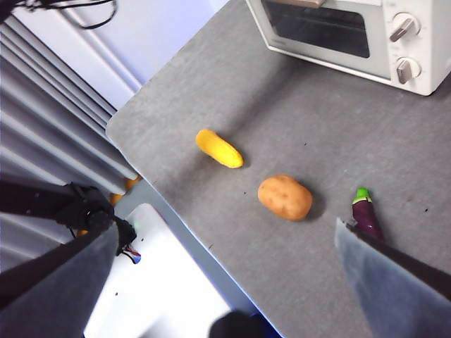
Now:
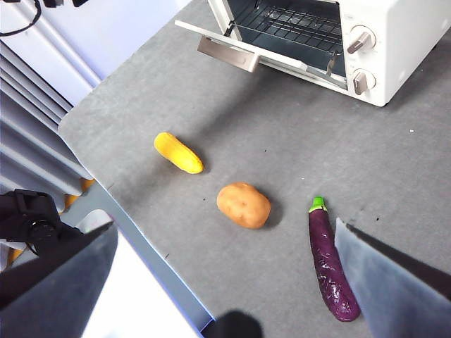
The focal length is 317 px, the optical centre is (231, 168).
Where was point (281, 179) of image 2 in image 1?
[322, 171]
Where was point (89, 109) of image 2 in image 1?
[134, 110]
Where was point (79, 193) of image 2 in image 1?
[123, 193]
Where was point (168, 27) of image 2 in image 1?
[205, 28]
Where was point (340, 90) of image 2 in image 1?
[382, 80]
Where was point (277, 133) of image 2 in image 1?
[317, 126]
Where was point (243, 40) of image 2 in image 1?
[281, 36]
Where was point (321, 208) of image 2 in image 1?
[366, 199]
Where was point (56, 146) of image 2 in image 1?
[101, 147]
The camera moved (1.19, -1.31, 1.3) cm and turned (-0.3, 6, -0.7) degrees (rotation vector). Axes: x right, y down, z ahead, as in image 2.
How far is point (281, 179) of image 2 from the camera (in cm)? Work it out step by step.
In image 1: (322, 171)
Lens distortion: small
Without the rotation = (322, 171) rotated by (0.3, -6, 0.7) degrees = (287, 170)
Disparity in y = 170 − 179 = -9 px, too small to triangulate
Depth by eye ≈ 52.8 cm
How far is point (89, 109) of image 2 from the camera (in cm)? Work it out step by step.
In image 1: (134, 110)
Lens distortion: small
Without the rotation = (134, 110) rotated by (0.3, -6, 0.7) degrees = (97, 105)
Disparity in x = 97 − 89 = 8 px, too small to triangulate
Depth by eye ≈ 82.4 cm
